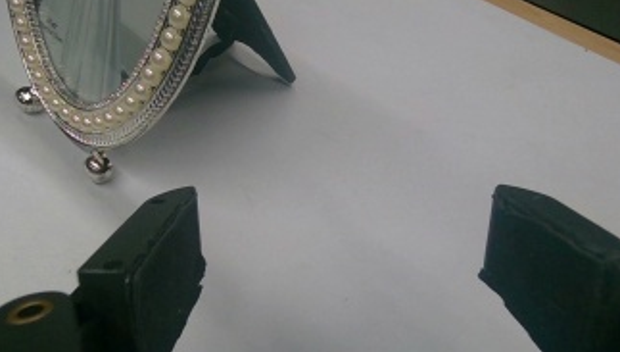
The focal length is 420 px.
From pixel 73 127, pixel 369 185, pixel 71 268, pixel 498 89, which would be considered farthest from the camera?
pixel 498 89

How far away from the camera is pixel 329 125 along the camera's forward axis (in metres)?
0.23

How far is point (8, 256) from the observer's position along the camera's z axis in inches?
5.80

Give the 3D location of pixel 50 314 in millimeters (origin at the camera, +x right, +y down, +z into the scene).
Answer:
(-38, 20, 60)

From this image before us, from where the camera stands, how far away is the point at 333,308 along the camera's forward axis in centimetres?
15.9

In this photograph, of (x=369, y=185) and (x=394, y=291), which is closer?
(x=394, y=291)

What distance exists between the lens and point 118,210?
16.8 cm

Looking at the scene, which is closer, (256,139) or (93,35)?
(93,35)

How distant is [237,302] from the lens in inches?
6.02

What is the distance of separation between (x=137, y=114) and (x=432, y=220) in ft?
0.45

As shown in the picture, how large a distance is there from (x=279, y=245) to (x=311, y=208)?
2.5 cm

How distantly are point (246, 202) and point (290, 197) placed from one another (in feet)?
0.07

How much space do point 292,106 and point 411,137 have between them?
69mm

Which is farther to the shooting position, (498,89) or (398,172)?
(498,89)

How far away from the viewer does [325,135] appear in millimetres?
222

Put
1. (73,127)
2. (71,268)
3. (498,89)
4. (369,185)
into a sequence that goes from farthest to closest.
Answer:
(498,89) > (369,185) > (73,127) > (71,268)

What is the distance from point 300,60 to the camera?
261 millimetres

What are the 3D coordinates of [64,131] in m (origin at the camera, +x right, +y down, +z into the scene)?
(-0.106, -0.019, 0.179)

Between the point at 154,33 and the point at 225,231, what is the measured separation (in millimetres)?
79

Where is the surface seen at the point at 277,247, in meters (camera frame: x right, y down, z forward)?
(-0.013, 0.029, 0.172)

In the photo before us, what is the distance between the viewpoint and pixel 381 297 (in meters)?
0.17

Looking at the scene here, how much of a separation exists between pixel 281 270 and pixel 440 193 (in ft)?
0.31

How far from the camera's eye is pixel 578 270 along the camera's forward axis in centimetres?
7.0
